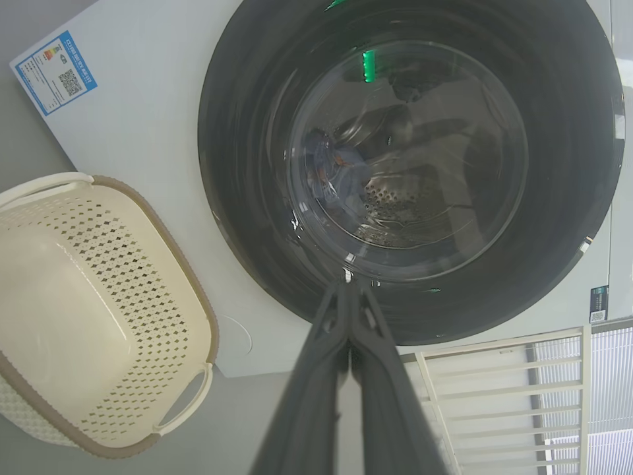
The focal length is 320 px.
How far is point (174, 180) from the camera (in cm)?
43.3
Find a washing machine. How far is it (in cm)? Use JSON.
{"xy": [388, 142], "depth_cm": 39.7}
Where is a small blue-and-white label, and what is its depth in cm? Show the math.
Location: (55, 73)
Endpoints: (41, 47), (71, 100)
Span in the image = sqrt((71 - 41)^2 + (100 - 47)^2) = 61 px
Real span: about 7.2 cm
Distance from the camera = focal length * real span / span in the image = 320 * 7.2 / 61 = 37.8 cm
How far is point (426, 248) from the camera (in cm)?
44.0
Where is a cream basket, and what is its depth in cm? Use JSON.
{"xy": [78, 324], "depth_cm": 41.6}
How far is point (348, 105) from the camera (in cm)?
37.8
